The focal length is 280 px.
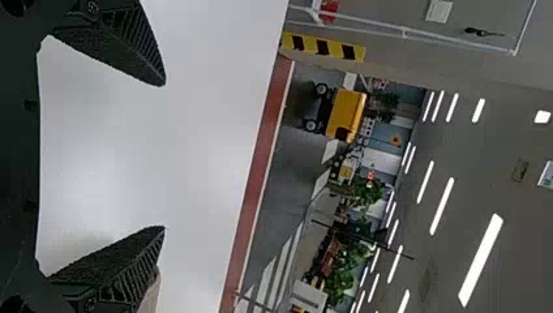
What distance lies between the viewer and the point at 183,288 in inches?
19.76

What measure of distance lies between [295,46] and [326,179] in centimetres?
641.7

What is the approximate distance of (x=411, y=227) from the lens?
802.2cm

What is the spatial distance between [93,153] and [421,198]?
8.85 meters

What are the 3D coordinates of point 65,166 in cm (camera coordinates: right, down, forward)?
(-18.2, 0.9, 24.1)

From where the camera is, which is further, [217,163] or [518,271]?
[518,271]

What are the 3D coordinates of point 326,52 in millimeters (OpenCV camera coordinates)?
(365, -747, 2052)

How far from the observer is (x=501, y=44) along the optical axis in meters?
1.66

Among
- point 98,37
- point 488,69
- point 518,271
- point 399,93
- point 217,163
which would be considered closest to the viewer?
point 98,37

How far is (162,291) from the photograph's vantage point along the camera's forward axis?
1.445 feet

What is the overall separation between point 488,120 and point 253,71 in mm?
5796

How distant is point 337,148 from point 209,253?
809.5cm

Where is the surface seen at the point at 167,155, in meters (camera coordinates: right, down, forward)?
(-0.139, 0.001, 0.359)

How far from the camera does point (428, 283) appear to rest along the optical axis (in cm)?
524.3

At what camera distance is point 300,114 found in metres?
3.92

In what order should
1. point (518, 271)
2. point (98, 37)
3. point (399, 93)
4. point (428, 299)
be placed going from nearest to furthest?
point (98, 37), point (518, 271), point (428, 299), point (399, 93)

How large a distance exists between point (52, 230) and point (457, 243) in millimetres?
5516

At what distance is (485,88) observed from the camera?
1919mm

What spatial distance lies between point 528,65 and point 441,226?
188.45 inches

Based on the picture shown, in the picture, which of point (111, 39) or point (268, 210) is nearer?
point (111, 39)

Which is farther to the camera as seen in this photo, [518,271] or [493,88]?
[518,271]

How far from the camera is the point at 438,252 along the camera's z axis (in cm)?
527.6

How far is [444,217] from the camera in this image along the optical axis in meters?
5.66
